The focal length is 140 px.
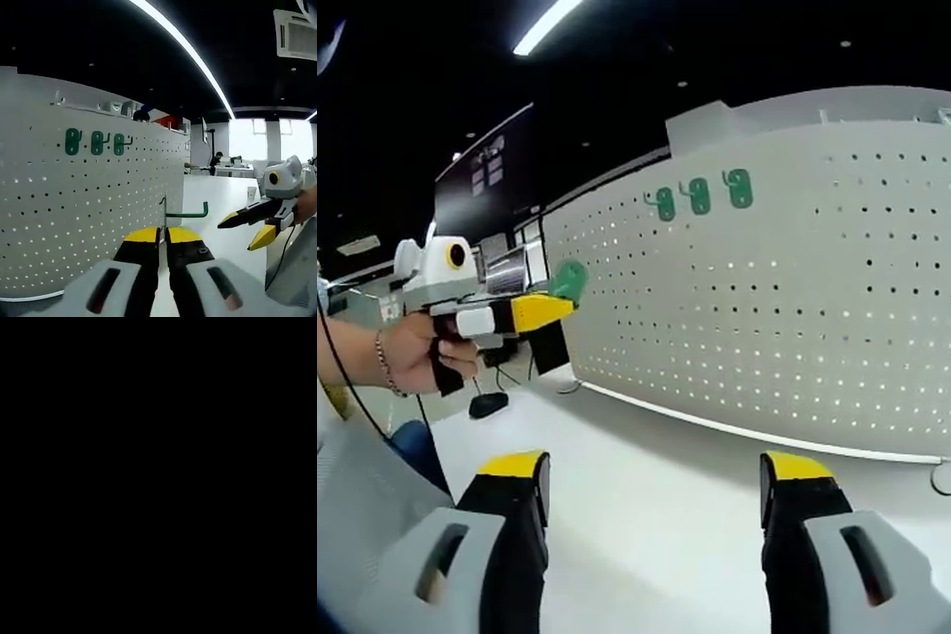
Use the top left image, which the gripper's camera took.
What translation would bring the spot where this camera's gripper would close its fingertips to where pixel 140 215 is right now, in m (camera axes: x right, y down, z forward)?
(-0.045, 0.095, 0.217)

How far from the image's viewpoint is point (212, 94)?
11.796 feet

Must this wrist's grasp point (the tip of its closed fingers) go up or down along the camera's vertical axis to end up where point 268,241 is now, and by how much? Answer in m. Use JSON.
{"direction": "down", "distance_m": 0.061}

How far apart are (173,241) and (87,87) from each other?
3253 millimetres

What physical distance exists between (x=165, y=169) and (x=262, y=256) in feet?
1.40

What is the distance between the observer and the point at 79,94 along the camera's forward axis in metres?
2.33

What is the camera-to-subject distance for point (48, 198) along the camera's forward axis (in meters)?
0.17

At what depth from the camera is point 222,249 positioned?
33.9 cm

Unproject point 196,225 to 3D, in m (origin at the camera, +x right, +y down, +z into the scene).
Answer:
(0.162, 0.286, 0.533)

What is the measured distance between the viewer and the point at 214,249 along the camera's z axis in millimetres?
348

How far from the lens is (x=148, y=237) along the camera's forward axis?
8.3 centimetres

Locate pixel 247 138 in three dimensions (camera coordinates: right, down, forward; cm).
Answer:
(354.2, -82.3, 473.6)

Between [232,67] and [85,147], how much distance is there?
3.37 m

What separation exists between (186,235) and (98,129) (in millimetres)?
233

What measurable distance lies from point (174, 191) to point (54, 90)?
2.86 meters

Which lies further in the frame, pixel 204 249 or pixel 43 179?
pixel 43 179

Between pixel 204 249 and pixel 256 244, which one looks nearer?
pixel 204 249

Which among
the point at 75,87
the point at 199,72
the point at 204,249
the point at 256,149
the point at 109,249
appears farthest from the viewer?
the point at 256,149

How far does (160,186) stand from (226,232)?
33.7 cm

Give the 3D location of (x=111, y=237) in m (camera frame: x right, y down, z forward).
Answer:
(-0.105, 0.177, 0.264)

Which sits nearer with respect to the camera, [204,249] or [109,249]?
[204,249]

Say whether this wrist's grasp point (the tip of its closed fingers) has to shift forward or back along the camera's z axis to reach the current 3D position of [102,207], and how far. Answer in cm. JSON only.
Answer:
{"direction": "forward", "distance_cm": 12.7}

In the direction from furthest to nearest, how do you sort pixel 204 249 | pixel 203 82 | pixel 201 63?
1. pixel 203 82
2. pixel 201 63
3. pixel 204 249

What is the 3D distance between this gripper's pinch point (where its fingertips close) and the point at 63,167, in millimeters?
174

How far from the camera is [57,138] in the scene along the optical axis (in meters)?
0.18

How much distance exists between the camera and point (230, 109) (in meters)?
4.01

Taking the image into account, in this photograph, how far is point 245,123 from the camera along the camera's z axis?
4781mm
